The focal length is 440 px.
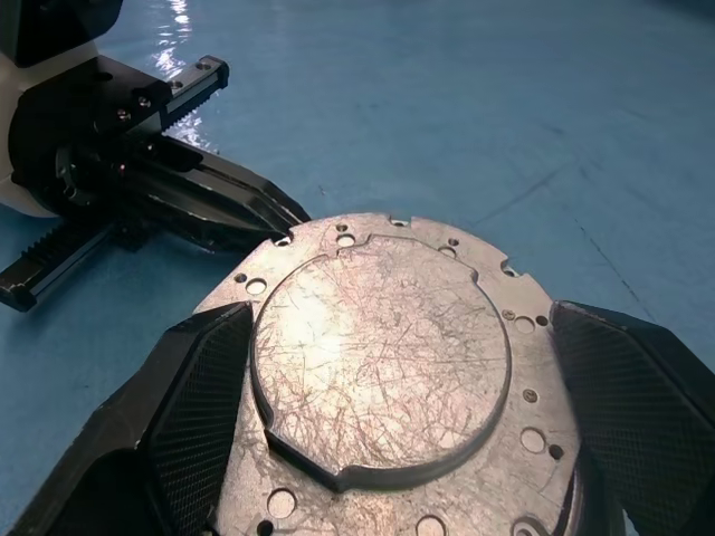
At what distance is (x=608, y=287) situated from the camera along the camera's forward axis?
0.172 metres

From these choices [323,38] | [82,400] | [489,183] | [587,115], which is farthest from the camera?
[323,38]

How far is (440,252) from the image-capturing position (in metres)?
0.115

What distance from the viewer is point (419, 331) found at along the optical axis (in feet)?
0.322

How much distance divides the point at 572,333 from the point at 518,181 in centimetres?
14.2

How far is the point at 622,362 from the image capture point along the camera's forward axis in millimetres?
75

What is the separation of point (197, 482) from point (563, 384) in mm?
74

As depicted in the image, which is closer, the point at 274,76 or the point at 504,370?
the point at 504,370

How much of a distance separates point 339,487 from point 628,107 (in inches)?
11.65

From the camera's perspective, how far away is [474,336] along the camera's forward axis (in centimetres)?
9.7

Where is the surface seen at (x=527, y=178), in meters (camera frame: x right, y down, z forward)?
(0.086, -0.045, 0.219)

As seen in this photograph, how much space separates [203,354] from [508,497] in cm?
5.9

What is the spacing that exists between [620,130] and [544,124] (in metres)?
0.044

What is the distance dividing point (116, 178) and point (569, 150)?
0.219 m

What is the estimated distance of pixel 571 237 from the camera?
19.0cm

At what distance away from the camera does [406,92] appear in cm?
28.0

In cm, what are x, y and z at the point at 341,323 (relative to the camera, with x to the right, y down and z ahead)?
(-0.3, 1.2, 10.0)

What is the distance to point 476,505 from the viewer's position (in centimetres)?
7.7

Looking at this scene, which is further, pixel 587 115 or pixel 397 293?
pixel 587 115

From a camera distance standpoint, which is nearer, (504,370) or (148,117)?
(504,370)

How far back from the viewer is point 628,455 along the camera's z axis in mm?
72

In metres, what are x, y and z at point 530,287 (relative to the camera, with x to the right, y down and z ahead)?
(0.045, 0.005, 0.112)

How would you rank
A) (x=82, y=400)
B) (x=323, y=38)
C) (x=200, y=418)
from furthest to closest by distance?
(x=323, y=38) > (x=82, y=400) > (x=200, y=418)
